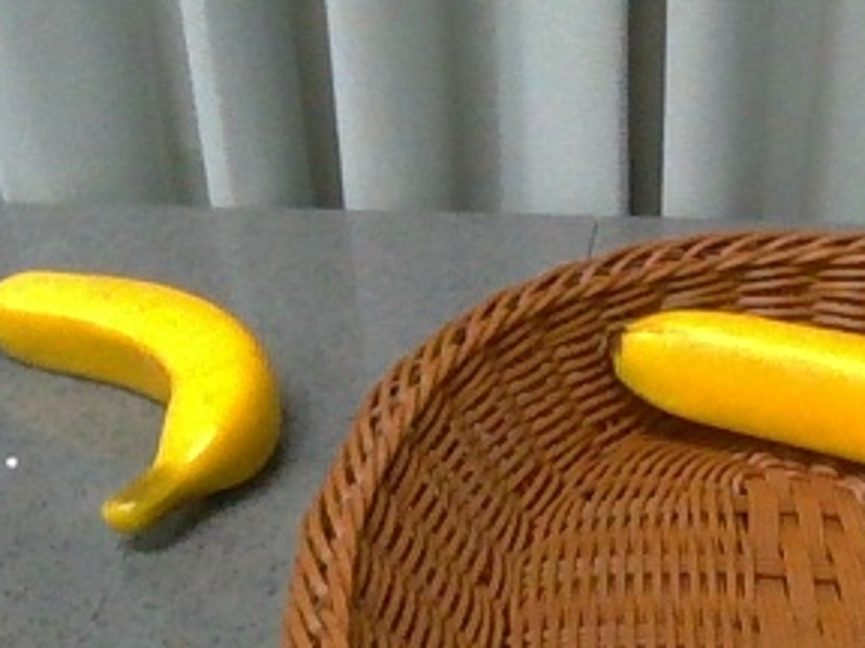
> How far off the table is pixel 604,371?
Approximately 0.036 metres.
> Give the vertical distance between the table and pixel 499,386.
Approximately 0.049 metres.
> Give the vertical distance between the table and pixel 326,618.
Approximately 0.068 metres.
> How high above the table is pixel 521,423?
Approximately 0.035 metres.
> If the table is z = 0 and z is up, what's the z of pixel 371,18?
Approximately 0.098 metres.
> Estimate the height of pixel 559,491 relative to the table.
Approximately 0.015 metres.
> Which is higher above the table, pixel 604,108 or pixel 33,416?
Pixel 604,108.
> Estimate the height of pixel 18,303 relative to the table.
Approximately 0.029 metres.
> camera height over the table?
Approximately 0.228 metres.
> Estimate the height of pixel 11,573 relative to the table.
Approximately 0.000 metres.
